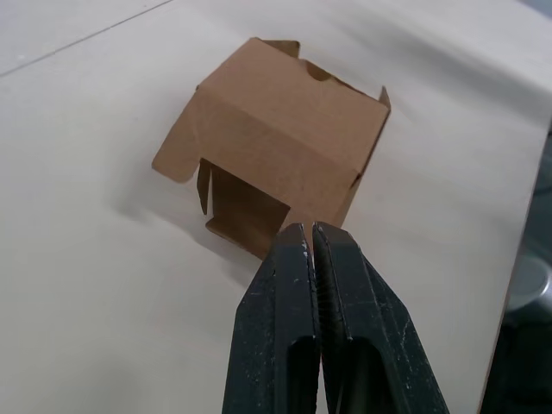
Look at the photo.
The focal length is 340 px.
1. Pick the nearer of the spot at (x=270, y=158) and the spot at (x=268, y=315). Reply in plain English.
The spot at (x=268, y=315) is nearer.
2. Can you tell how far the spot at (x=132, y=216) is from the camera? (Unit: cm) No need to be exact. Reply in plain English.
Around 21 cm.
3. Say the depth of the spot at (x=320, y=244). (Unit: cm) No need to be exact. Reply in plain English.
Estimated at 8 cm.
